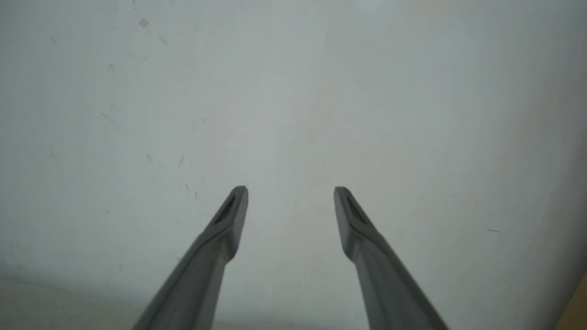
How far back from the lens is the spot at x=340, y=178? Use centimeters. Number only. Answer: 44.3
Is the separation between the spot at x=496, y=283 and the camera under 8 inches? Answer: no
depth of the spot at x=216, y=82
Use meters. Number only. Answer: 0.406
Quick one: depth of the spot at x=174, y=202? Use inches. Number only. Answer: 17.3
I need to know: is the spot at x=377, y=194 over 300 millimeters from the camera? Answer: yes
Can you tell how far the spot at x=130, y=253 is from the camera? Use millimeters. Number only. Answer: 456
